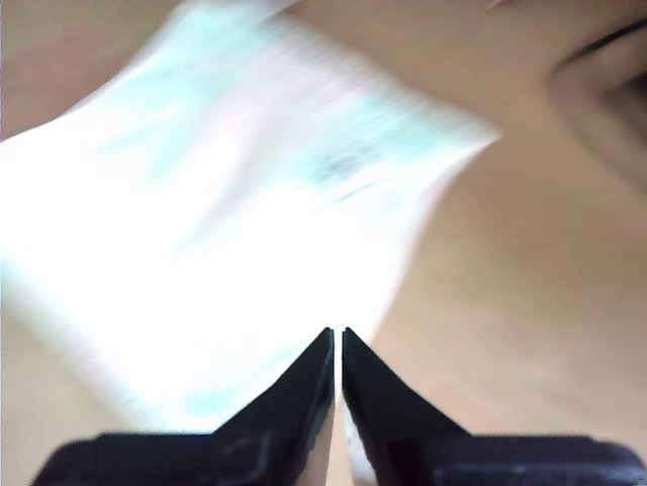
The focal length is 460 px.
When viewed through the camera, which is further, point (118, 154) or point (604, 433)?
point (118, 154)

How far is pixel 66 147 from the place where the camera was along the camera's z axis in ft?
0.995

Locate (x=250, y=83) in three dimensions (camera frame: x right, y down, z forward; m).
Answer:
(-0.054, -0.109, 0.310)

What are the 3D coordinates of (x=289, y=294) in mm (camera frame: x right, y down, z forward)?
(-22, 26, 245)

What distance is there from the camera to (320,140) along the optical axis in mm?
285

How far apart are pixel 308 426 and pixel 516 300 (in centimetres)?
17.6

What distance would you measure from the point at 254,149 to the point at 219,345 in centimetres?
12.3

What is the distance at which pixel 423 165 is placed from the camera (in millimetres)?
269

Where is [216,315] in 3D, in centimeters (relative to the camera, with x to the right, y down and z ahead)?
(-6.0, 3.7, 24.4)

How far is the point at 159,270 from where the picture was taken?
25.8 cm

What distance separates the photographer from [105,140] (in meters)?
0.302

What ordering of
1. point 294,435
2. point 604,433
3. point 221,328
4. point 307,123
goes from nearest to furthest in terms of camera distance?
point 294,435, point 604,433, point 221,328, point 307,123

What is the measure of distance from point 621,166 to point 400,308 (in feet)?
0.483

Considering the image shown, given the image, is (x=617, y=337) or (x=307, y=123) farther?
(x=307, y=123)

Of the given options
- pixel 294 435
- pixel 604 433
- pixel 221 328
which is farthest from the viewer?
pixel 221 328

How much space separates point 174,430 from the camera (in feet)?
0.734

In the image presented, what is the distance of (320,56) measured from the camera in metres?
0.313

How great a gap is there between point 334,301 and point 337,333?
2.0 cm

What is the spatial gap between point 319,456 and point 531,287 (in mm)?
170

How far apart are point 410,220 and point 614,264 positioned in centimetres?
10.3

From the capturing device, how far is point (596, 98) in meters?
0.275

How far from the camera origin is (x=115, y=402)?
234 millimetres

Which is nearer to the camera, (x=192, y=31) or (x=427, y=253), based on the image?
(x=427, y=253)
